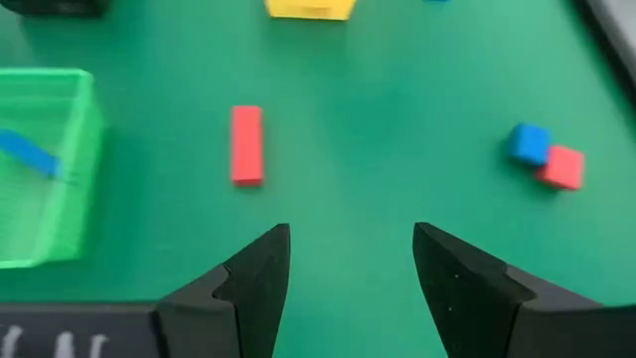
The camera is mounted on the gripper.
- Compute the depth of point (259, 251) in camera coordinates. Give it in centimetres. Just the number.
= 8.1
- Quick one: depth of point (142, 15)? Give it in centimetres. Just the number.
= 35.1
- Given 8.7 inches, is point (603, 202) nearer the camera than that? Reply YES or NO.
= NO
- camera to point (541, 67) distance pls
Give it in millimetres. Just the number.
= 365
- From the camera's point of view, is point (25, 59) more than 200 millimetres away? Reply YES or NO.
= YES
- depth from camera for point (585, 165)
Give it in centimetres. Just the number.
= 31.7
